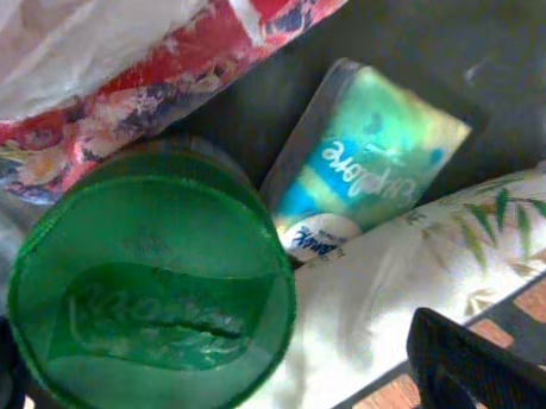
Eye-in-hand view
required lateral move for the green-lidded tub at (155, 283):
Left
